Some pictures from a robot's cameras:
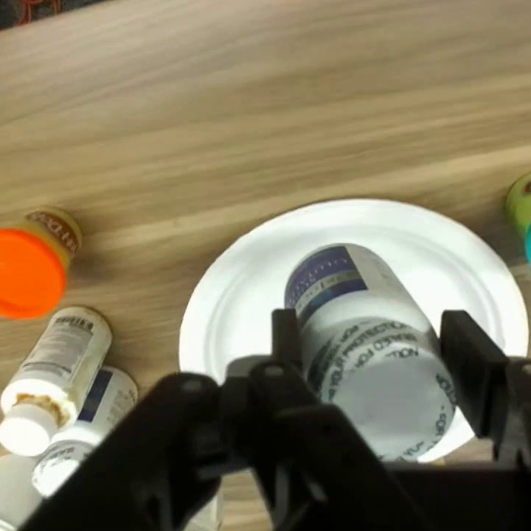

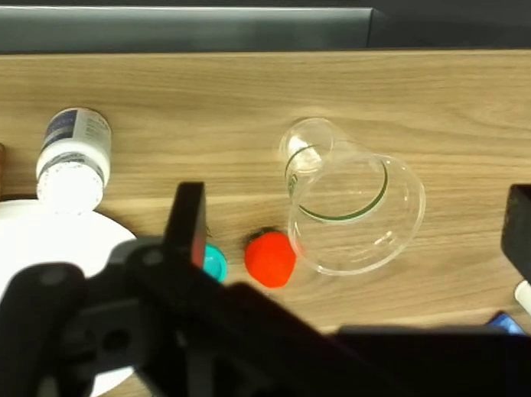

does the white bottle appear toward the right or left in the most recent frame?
left
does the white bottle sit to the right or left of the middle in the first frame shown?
left
